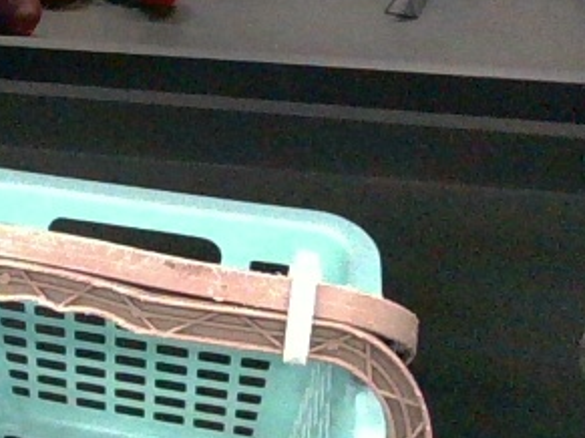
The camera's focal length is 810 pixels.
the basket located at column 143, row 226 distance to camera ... 47.4 centimetres.
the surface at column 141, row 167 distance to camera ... 81.3 centimetres.
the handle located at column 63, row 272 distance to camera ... 25.6 centimetres.
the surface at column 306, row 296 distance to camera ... 25.2 centimetres.
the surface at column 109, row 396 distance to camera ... 55.1 centimetres.
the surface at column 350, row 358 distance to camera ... 25.4 centimetres.
